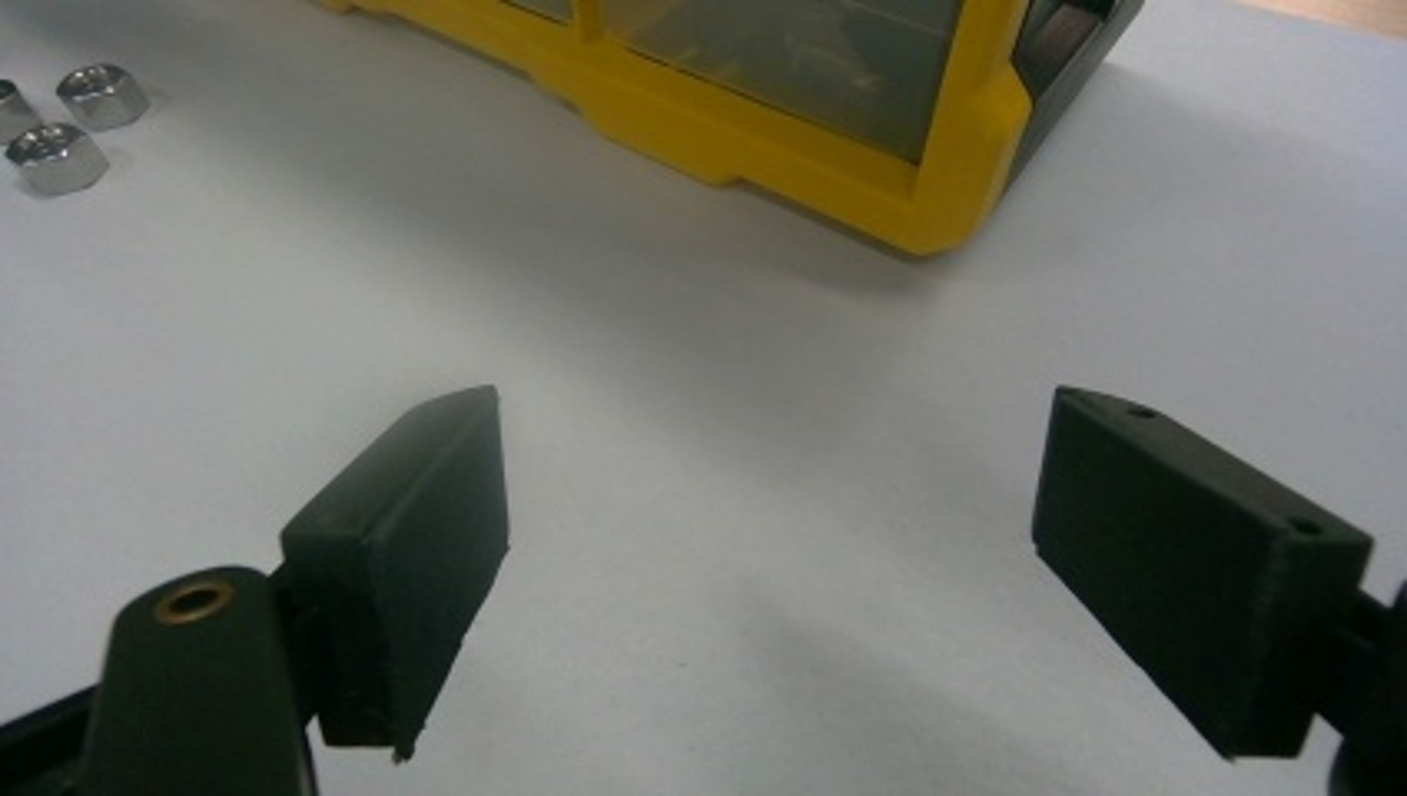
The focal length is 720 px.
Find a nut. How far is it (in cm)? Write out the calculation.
Pixel: (101, 91)
Endpoints: (73, 116), (131, 77)
Apparent size = √((131 - 73)² + (116 - 77)²) = 70 px
Actual size ≈ 2.2 cm
Distance = focal length · actual size / apparent size = 720 · 2.2 / 70 = 22.6 cm
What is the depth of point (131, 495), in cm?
16.5
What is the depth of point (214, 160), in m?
0.236
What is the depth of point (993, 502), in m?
0.163
